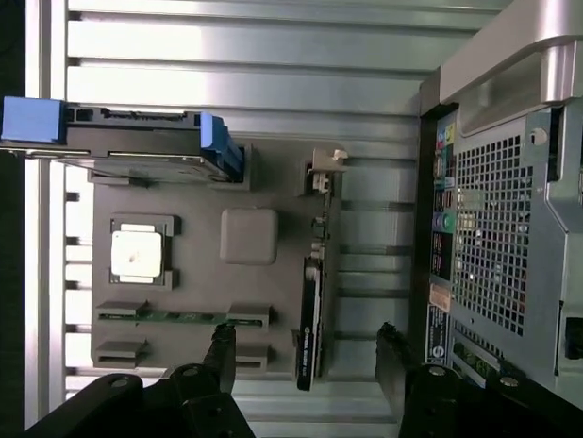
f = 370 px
gpu in frame: Yes
CPU (x, y): (136,254)
the spot at pixel (61,402) depth: 0.34 m
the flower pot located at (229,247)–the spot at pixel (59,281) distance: Not in frame
measured depth of the green memory stick: 0.32 m
